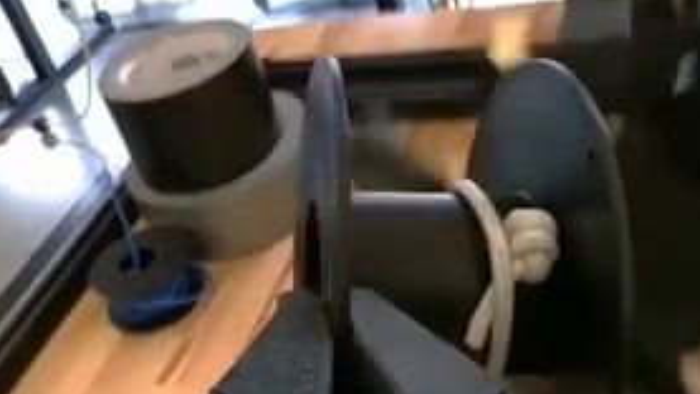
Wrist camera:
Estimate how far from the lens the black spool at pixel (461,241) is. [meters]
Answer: Approx. 0.154 m
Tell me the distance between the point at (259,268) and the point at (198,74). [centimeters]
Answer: Approx. 13.1 cm
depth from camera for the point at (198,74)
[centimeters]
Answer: Approx. 49.6 cm
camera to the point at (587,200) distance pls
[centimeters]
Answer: Approx. 14.7 cm
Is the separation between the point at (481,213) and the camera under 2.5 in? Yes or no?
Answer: No
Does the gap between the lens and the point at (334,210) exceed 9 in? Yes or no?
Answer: No
